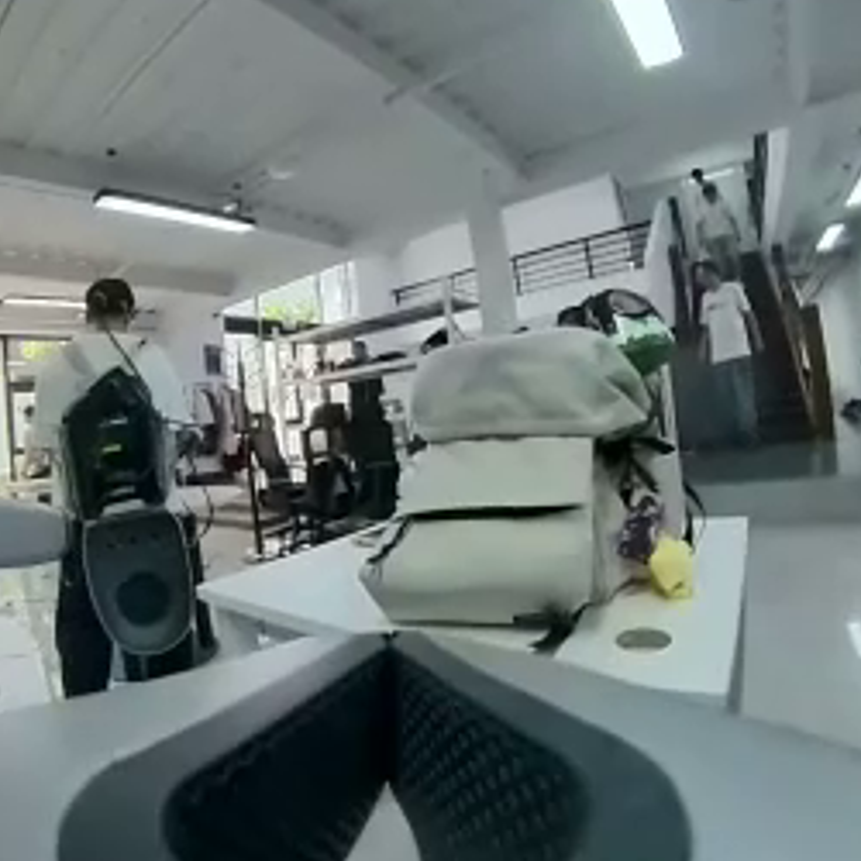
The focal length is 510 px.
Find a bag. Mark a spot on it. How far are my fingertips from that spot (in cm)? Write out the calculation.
Where the fingertips would meet: at (364, 622), depth ≈ 10.7 cm
Bag: at (514, 497), depth ≈ 56.4 cm
Ahead = object depth − fingertip depth = 56.4 − 10.7 = 45.7 cm
Right of the fingertips ≈ 14.0 cm
Down from the fingertips ≈ 7.9 cm
Straight-line distance = √(ahead² + right² + down²) = √(45.7² + 14.0² + 7.9²) = 48.4 cm
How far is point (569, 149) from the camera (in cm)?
353.2
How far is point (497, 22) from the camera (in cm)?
222.9
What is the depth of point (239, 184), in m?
3.58
